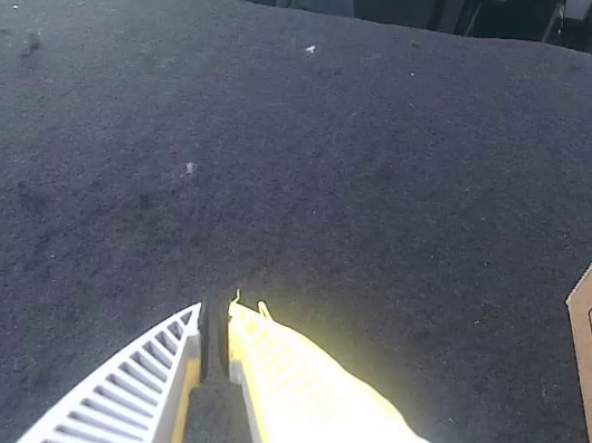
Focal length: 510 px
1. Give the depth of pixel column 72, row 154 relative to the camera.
It's roughly 0.323 m from the lens.
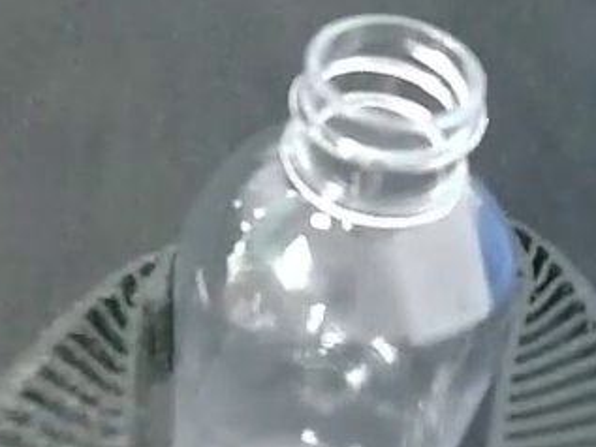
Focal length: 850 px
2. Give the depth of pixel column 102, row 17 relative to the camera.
It's roughly 0.188 m from the lens.
